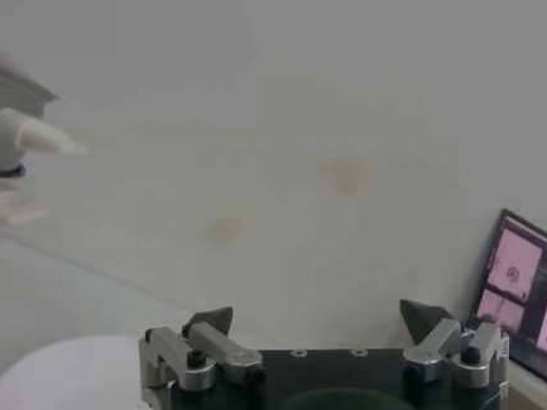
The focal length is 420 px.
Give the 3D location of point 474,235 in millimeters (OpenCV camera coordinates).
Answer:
(394, 59, 788)

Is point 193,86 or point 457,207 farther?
point 457,207

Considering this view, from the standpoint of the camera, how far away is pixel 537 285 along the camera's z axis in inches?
31.48

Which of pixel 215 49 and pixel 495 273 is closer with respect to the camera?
pixel 215 49

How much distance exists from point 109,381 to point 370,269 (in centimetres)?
49.7

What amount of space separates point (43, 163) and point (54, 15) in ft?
0.725

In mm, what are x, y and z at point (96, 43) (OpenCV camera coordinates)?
(-269, -246, 657)

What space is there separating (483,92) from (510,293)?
39.2 centimetres

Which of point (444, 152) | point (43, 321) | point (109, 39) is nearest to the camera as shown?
point (43, 321)

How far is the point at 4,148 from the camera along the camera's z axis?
0.310 meters

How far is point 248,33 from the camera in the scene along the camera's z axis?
67.7 centimetres

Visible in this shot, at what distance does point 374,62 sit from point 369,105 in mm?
74

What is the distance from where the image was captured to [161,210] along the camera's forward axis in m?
0.673

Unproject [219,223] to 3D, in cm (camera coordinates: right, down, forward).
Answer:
(-8.8, 3.2, 69.1)

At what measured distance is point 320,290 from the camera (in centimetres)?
73.5

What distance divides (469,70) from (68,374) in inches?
30.59

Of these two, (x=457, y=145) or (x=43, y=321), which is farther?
(x=457, y=145)

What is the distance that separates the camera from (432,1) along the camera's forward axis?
0.731 m

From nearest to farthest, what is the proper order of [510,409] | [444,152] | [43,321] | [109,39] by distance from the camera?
[43,321]
[510,409]
[109,39]
[444,152]

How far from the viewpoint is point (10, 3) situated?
0.633 metres

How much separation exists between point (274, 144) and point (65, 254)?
1.204 feet

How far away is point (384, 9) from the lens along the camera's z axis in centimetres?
71.4

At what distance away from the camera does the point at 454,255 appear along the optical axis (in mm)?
782
